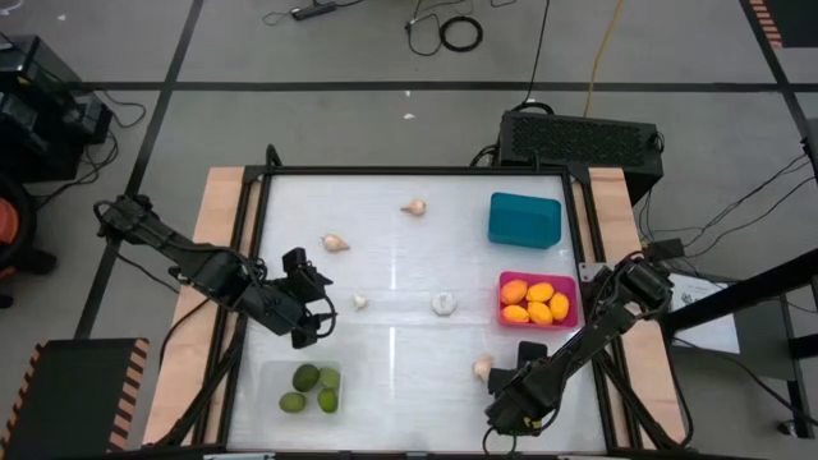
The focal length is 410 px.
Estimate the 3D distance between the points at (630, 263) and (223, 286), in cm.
64.8
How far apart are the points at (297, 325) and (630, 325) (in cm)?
54.8
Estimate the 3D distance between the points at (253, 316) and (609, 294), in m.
0.560
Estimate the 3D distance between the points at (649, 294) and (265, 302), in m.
0.593
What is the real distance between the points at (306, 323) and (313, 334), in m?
0.022
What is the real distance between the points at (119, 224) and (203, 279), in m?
0.180
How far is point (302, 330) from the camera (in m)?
0.704
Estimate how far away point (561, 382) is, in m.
0.671
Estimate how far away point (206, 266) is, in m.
0.608
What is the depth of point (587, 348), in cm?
65.0
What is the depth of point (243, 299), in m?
0.620
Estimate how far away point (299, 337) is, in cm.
70.6
